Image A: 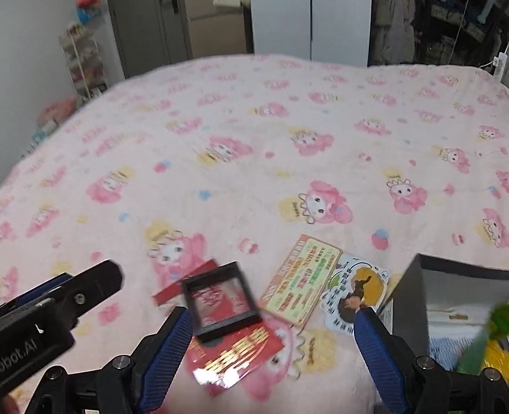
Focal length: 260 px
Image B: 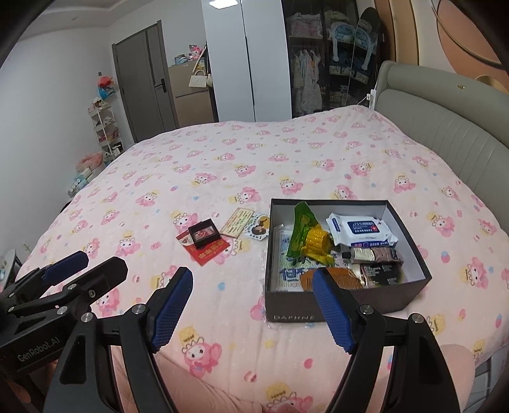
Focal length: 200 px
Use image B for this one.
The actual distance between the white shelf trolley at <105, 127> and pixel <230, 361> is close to two hundred seventy-seven centimetres.
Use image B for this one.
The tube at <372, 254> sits thirty-four centimetres from the camera.
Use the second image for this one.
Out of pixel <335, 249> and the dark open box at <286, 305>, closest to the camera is the dark open box at <286, 305>.
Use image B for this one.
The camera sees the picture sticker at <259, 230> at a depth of forty-nine centimetres.
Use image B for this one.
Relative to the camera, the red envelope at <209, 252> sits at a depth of forty-five centimetres.
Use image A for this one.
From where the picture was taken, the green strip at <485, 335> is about twelve centimetres away.
